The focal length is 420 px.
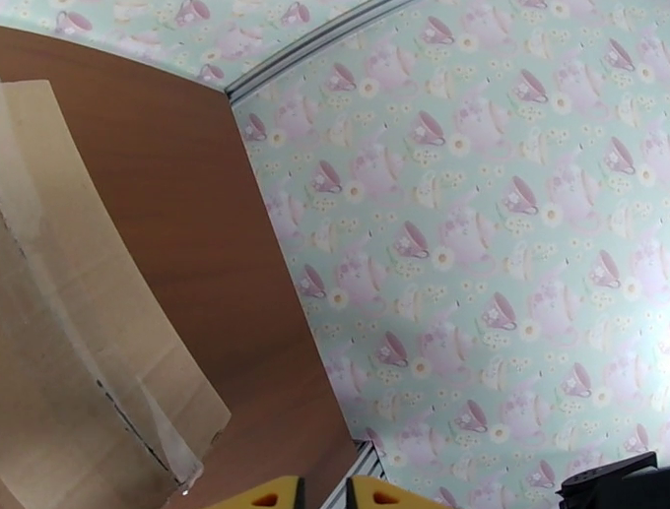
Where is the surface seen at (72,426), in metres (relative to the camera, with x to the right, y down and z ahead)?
(-0.115, 0.073, 0.141)

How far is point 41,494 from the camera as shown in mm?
111

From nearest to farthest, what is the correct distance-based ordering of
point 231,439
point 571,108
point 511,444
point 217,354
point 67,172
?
point 67,172 < point 231,439 < point 217,354 < point 571,108 < point 511,444

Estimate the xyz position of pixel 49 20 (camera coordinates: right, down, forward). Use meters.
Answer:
(-0.378, -0.324, 0.375)

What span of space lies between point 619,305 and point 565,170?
237mm

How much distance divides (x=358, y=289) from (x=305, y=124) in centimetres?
31.8

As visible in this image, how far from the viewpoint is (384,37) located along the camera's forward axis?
2.222 feet

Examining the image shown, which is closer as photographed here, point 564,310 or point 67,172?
point 67,172

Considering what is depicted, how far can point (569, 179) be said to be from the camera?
0.578m

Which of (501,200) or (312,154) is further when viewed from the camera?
(312,154)

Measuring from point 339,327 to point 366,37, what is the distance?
21.13 inches

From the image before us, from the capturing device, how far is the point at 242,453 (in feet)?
1.430

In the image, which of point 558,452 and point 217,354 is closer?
point 217,354

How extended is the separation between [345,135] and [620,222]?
1.640ft

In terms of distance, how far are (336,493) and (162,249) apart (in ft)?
1.419

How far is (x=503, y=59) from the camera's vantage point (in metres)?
0.604

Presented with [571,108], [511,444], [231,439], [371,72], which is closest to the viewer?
[231,439]

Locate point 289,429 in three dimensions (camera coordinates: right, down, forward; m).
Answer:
(-0.063, 0.238, 0.530)

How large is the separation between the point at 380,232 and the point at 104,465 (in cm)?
60.1

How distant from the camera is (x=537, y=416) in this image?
599mm

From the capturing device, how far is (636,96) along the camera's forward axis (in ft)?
1.695

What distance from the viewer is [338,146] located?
72.6 centimetres

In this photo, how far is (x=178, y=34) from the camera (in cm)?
55.8
